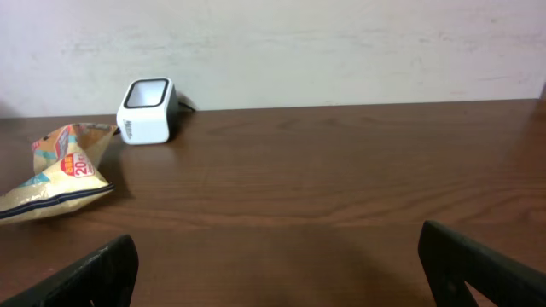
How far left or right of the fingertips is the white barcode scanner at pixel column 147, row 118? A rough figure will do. 21cm left or so.
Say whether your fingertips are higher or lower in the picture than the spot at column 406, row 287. The fingertips are higher in the picture.
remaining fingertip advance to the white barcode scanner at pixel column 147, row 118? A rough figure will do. 38cm more.
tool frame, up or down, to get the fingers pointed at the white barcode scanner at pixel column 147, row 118 It's down.
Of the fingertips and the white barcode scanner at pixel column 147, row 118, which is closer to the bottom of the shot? The fingertips are closer to the bottom edge than the white barcode scanner at pixel column 147, row 118.
